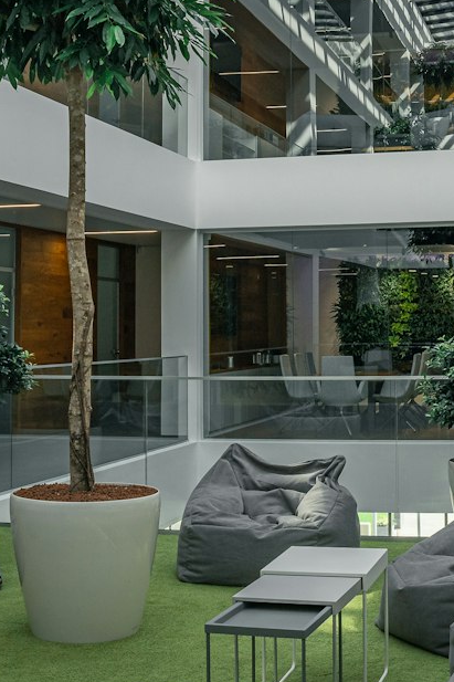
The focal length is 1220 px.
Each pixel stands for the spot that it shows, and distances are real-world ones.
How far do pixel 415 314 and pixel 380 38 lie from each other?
325cm

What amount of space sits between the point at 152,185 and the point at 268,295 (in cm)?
236

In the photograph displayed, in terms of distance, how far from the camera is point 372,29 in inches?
551

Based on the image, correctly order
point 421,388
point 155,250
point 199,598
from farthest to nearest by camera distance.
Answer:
point 155,250 → point 421,388 → point 199,598

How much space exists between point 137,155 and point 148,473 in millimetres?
4013

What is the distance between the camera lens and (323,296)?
14397 mm

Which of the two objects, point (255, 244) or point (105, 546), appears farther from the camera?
point (255, 244)

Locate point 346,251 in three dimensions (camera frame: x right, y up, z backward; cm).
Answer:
(139, 104, -1425)

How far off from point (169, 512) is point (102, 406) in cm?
101

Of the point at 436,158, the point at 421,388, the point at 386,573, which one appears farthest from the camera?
the point at 436,158

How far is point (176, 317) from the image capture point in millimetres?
14860

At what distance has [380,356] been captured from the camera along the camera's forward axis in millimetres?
14234

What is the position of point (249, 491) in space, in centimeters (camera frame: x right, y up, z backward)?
(16, -101, -866)

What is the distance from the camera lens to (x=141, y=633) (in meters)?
6.62

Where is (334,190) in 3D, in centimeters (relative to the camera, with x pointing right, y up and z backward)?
(123, 172, -1397)

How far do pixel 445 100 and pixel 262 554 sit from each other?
7.61 m

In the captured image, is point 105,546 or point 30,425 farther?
point 30,425

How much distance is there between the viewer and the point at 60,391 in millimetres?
10282

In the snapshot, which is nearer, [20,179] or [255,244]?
[20,179]

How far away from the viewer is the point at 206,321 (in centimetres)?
1499

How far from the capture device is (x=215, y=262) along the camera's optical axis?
14831mm

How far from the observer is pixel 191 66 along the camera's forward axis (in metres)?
14.3

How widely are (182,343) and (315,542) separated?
715 centimetres
